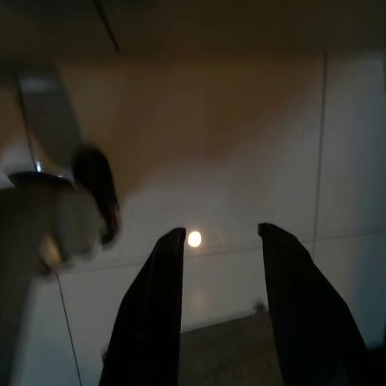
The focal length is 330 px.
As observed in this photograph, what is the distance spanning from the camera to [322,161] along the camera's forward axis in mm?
636

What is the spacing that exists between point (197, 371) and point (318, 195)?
457 mm

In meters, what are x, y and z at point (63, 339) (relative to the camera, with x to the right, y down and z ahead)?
(-0.264, 0.297, 0.670)

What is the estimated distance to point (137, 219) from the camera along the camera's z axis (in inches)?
24.47

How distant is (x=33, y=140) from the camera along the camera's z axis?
55.8 centimetres

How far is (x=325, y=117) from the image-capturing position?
614 millimetres

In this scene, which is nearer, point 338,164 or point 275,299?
point 275,299

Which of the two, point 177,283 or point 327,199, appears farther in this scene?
point 327,199

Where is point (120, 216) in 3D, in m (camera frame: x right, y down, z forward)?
(-0.137, 0.044, 0.616)

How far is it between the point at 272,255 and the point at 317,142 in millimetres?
584

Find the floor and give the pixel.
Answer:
(262, 161)

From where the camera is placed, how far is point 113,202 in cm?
54.0

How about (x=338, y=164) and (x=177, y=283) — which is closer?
(x=177, y=283)

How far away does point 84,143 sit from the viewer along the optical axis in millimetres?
571

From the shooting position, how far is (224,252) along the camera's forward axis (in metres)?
0.663

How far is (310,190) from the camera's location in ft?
2.127

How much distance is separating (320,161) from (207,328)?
1.367 ft
